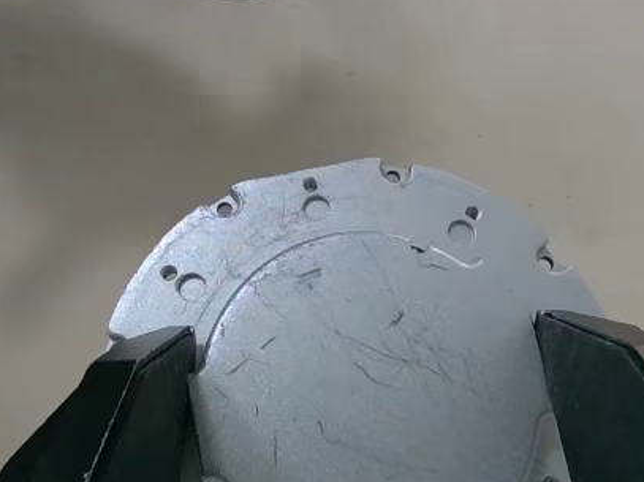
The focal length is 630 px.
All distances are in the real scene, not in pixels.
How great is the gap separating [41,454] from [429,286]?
0.208ft

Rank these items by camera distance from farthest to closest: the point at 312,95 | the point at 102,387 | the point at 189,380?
the point at 312,95
the point at 189,380
the point at 102,387

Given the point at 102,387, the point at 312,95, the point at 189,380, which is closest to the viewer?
the point at 102,387

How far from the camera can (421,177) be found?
111 millimetres

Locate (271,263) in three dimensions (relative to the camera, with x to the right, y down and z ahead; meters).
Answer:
(-0.008, 0.004, 0.103)

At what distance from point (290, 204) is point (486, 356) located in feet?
0.14

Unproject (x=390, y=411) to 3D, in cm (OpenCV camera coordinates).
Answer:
(1.0, 2.6, 9.5)

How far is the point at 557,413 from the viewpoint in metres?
0.10

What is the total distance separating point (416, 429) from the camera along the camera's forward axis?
9.4 cm

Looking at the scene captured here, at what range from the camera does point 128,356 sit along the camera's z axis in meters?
0.08

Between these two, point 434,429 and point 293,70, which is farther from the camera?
point 293,70

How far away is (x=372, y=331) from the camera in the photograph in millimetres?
99

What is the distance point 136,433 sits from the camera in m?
0.07

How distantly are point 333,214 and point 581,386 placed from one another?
0.05 m

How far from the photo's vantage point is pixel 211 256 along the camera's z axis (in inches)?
4.13

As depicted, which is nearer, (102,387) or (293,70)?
(102,387)

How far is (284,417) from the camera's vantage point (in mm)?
93

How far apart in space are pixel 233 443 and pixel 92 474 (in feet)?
0.11

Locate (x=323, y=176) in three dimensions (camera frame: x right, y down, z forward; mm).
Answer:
(0, -11, 112)

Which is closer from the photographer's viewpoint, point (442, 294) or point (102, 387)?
point (102, 387)

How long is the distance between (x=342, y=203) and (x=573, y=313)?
1.63 inches

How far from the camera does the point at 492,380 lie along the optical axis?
3.85 inches
